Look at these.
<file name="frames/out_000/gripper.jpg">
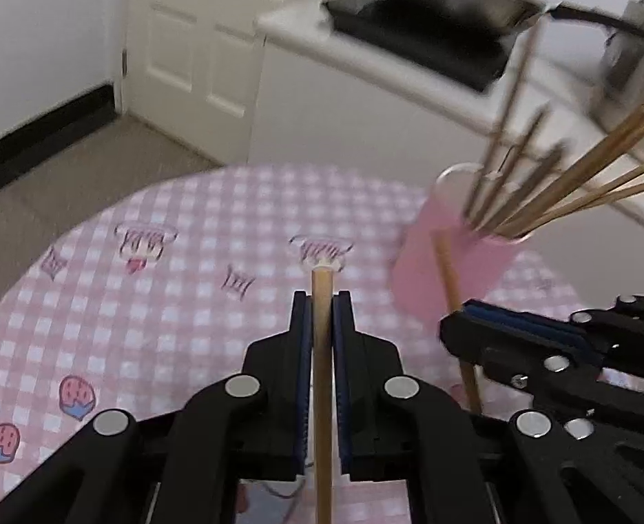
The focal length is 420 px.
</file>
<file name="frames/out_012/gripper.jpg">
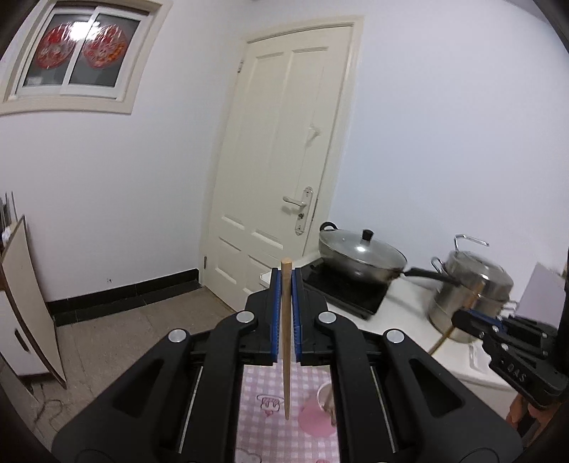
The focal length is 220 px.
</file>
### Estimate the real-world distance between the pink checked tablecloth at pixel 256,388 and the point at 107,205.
Close to 131.3 centimeters.

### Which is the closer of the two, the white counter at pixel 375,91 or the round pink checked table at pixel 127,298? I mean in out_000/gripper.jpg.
The round pink checked table is in front.

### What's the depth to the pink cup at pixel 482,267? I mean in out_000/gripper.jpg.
It's 28.1 centimeters away.

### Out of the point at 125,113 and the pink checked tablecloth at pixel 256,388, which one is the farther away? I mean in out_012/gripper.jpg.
Probably the point at 125,113.

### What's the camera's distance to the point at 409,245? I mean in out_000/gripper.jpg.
32.8 centimeters or so.

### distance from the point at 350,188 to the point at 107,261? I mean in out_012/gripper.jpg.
It comes to 154.7 centimeters.

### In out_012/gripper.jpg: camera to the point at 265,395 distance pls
Looks like 33.0 centimeters.

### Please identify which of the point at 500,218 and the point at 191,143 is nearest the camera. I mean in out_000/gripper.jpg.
It looks like the point at 500,218 is nearer.

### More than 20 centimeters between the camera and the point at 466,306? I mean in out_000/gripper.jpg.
no

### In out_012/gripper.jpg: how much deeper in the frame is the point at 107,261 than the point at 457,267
The point at 107,261 is 60.1 centimeters farther back.

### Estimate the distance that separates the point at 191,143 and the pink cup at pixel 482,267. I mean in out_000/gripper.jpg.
Roughly 144.5 centimeters.

